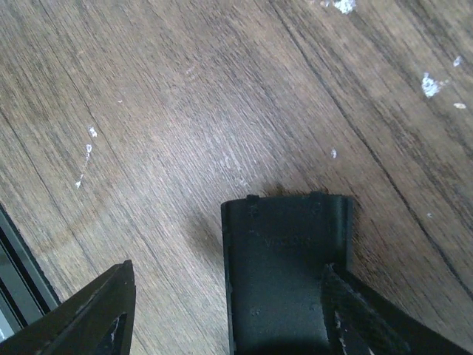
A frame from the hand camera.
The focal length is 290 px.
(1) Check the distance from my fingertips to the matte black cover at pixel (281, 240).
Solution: 2.0 cm
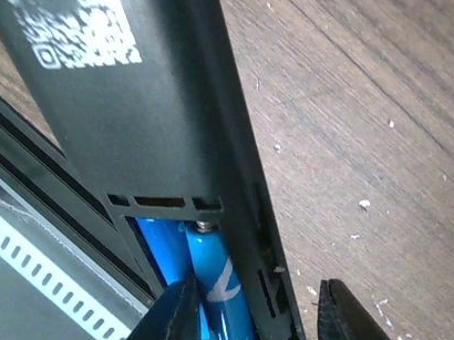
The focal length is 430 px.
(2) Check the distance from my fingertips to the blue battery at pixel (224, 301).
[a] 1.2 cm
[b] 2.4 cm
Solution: [a] 1.2 cm
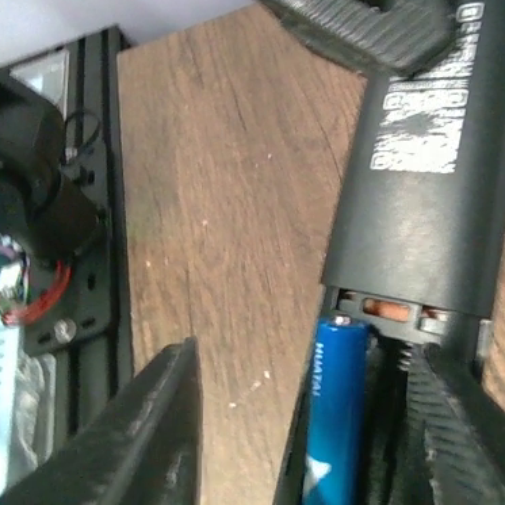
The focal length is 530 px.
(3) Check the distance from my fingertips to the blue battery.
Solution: 0.4 cm
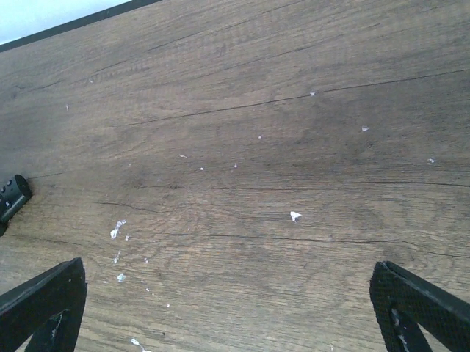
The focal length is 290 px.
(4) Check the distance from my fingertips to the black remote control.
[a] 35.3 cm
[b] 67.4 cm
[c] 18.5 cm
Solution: [a] 35.3 cm
